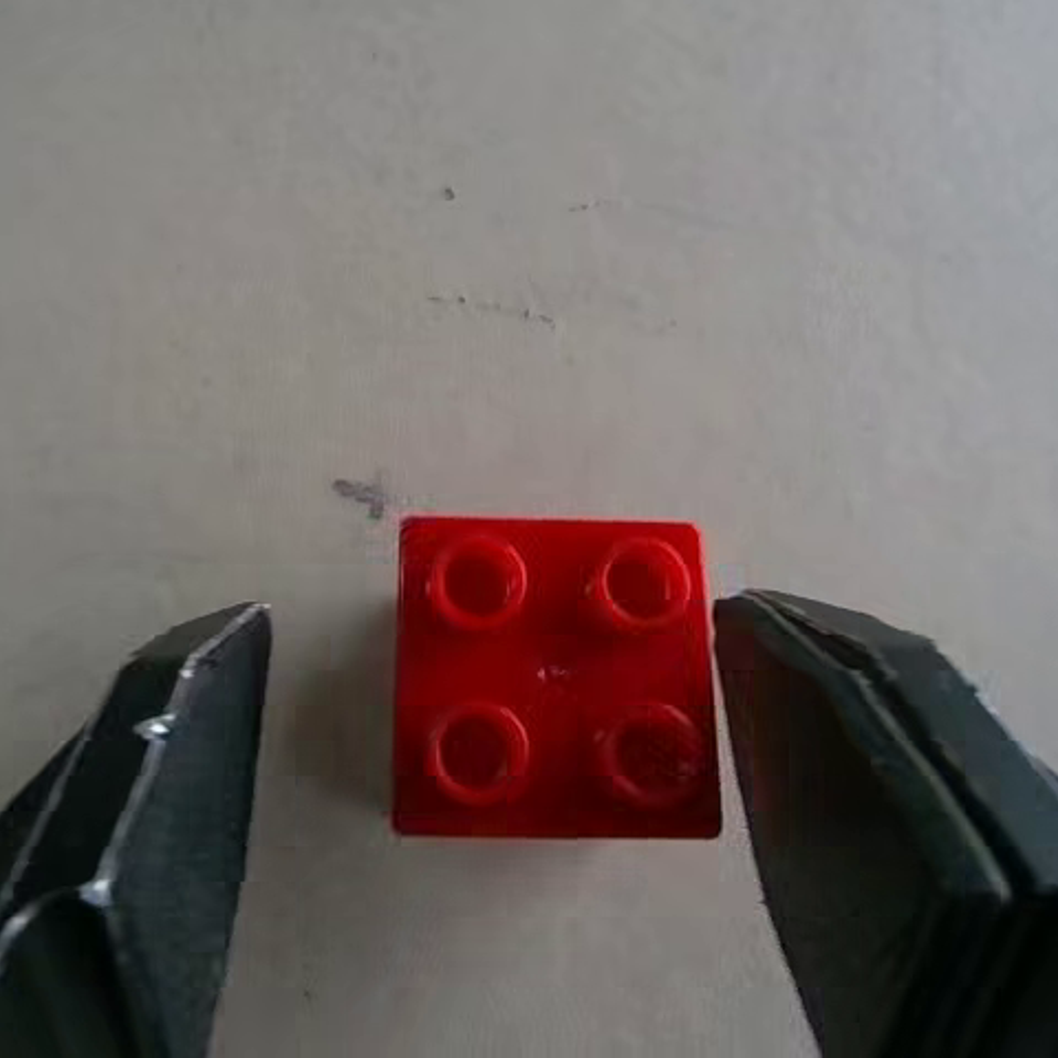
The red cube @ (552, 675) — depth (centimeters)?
9.6
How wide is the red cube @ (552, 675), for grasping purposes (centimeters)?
3.5
